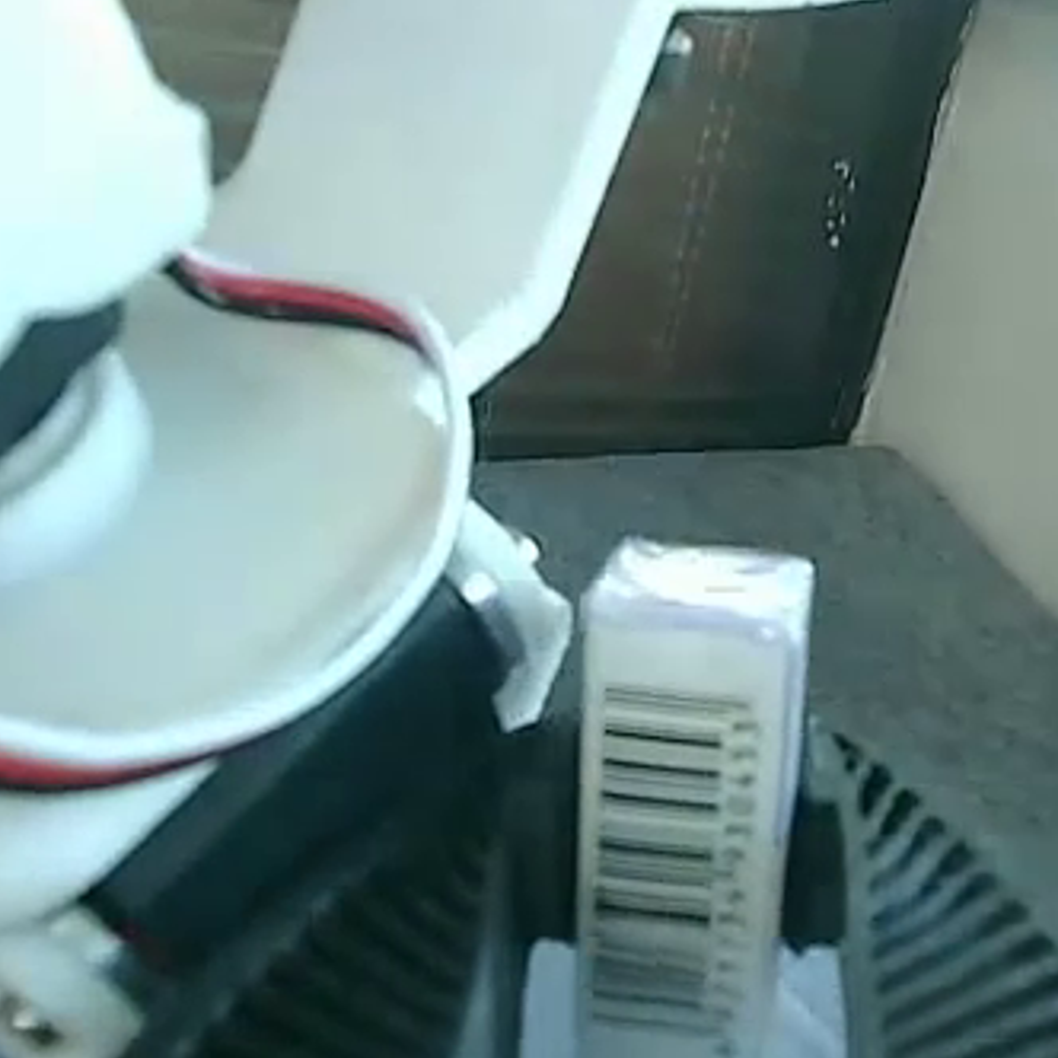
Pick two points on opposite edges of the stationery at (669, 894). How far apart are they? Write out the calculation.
Real size: about 1.6 cm
Opposite edges: (576, 888), (779, 903)
Apparent size = sqrt((779 - 576)^2 + (903 - 888)^2) = 204 px
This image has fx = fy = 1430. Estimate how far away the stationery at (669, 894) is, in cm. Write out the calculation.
Distance from the camera = focal length * real size / apparent size = 1430 * 1.6 / 204 = 11.2 cm
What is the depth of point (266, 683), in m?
0.106
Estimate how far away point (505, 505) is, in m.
0.609
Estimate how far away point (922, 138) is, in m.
0.684
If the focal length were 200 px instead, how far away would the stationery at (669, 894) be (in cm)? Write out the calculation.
Distance from the camera = focal length * real size / apparent size = 200 * 1.6 / 204 = 1.6 cm
